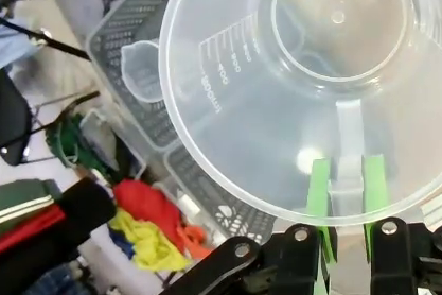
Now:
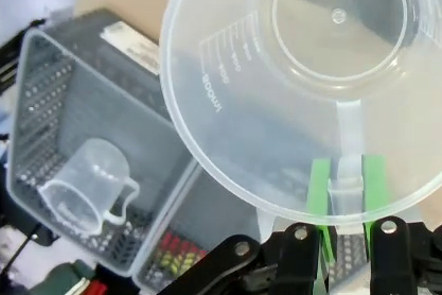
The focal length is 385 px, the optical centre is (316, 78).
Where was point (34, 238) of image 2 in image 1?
[3, 152]
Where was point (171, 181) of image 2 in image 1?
hidden
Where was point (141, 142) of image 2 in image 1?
hidden
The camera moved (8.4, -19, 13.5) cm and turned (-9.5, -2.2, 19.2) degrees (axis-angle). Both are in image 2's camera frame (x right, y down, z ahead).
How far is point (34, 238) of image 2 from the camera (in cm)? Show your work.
Match in image 1: (3, 152)
Lens distortion: too large to triangulate
Depth by eye: about 142.6 cm
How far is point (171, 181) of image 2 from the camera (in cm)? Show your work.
Match in image 1: hidden, so can't triangulate
Depth by eye: about 51.8 cm
